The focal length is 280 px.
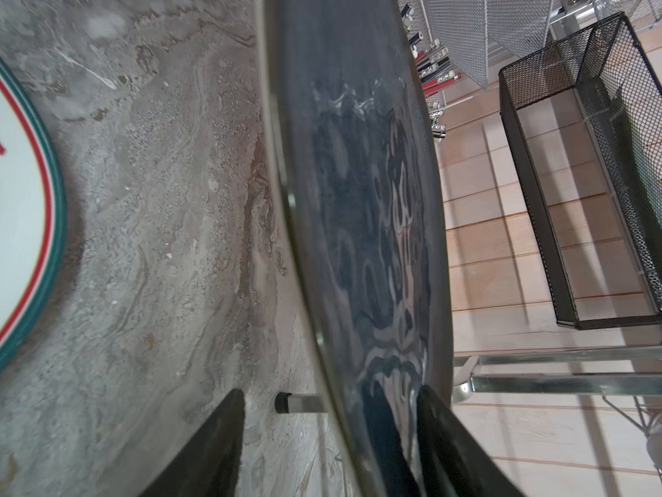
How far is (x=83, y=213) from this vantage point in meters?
0.15

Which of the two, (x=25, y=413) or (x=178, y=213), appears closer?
(x=25, y=413)

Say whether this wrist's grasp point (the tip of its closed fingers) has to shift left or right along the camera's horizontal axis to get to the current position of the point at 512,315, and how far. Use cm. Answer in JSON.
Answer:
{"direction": "right", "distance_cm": 30.1}

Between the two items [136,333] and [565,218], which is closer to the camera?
[136,333]

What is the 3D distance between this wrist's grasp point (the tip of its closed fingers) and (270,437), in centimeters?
17.6

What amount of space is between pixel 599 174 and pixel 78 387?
633mm

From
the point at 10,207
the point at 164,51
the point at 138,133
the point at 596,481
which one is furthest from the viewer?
the point at 596,481

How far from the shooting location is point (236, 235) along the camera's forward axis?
0.24 meters

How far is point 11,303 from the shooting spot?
0.11 metres

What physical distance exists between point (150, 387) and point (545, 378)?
0.905 ft

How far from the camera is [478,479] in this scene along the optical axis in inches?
2.40

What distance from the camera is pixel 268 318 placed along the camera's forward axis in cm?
25.8

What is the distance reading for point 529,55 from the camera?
371 millimetres

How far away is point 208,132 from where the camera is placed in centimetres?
24.0

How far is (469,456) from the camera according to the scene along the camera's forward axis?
0.216 feet

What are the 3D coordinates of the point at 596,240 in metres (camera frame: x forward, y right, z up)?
(0.426, 0.404, 0.012)

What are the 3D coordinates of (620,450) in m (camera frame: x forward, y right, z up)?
(0.382, 0.389, -0.254)

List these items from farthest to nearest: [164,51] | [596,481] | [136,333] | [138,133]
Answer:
[596,481] > [164,51] > [138,133] > [136,333]

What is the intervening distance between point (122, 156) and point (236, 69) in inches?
6.67

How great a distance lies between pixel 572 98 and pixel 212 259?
1.985 feet

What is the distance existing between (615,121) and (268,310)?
470 mm

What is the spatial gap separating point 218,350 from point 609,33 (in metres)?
0.54

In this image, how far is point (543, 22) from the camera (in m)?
0.34

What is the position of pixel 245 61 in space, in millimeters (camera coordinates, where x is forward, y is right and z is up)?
(306, -95, 195)

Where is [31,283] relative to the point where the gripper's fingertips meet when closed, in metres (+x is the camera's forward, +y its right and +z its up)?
(0.020, -0.123, 0.035)

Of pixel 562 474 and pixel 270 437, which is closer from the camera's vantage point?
pixel 270 437

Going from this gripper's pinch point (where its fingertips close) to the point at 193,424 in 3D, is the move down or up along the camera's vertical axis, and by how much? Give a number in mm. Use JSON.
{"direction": "down", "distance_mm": 57}
